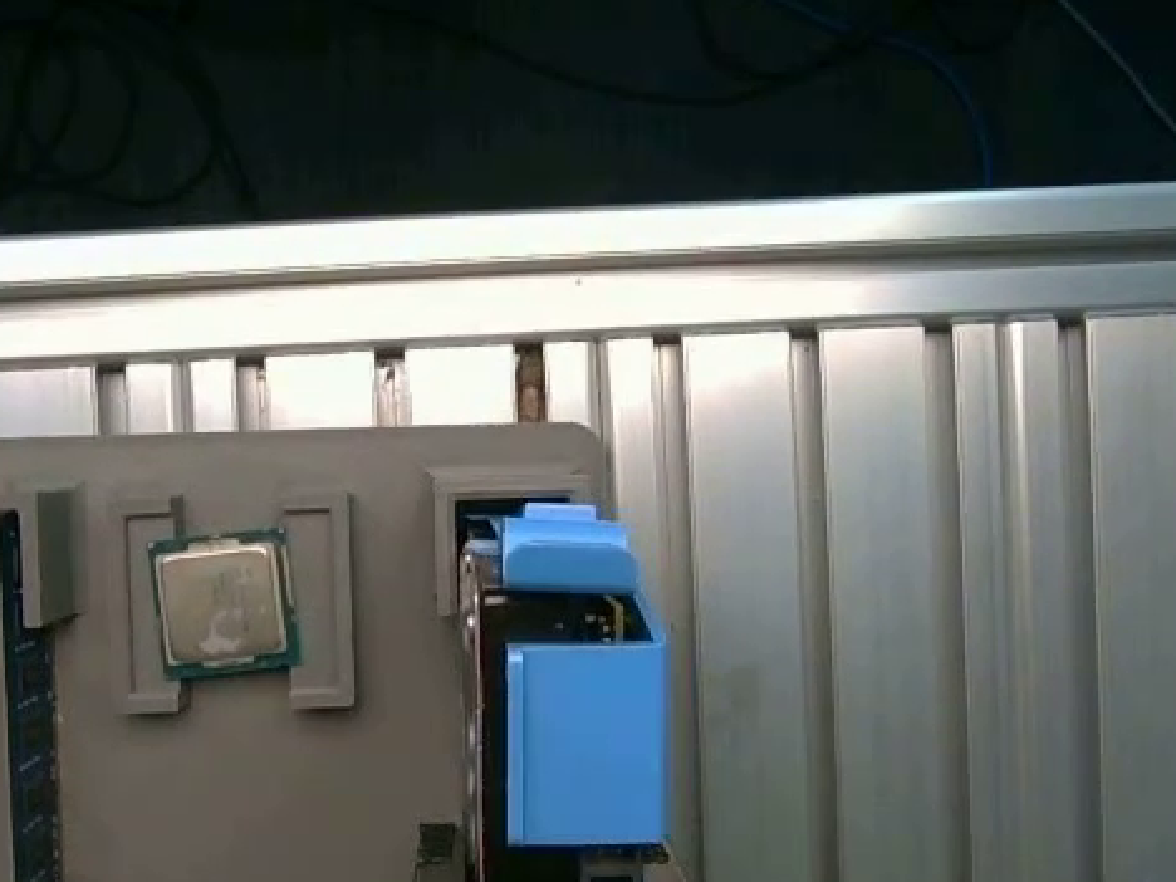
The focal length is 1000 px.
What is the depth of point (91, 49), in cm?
109.7
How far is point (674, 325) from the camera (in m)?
0.29
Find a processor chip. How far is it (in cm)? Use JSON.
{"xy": [224, 604], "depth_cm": 26.4}
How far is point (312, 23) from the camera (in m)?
1.10
